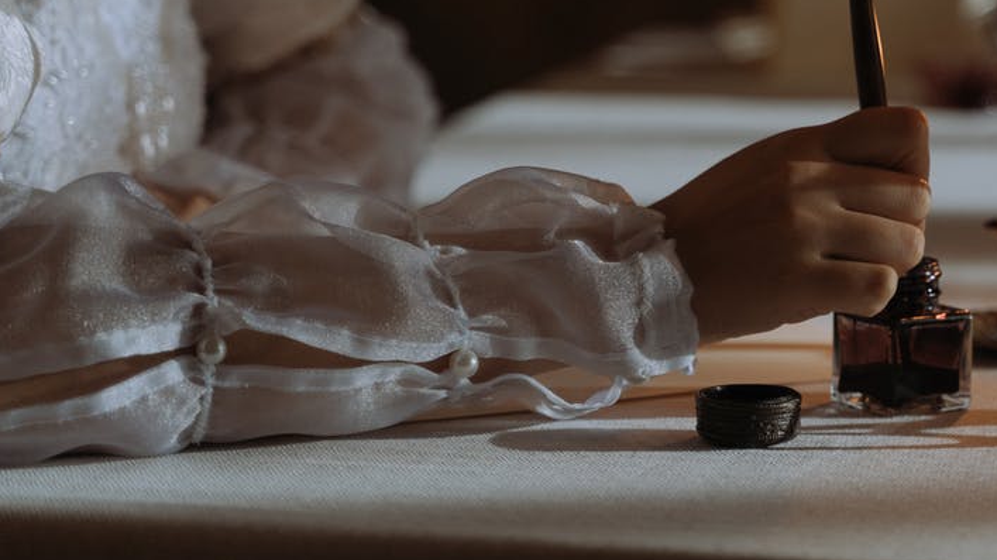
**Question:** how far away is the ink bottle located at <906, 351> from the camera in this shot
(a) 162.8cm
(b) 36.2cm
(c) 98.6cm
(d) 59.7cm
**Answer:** c

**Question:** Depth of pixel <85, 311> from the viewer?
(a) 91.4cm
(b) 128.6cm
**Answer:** a

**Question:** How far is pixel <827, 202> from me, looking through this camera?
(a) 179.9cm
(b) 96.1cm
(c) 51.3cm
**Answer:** b

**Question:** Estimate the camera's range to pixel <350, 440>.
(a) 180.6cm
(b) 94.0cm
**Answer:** b

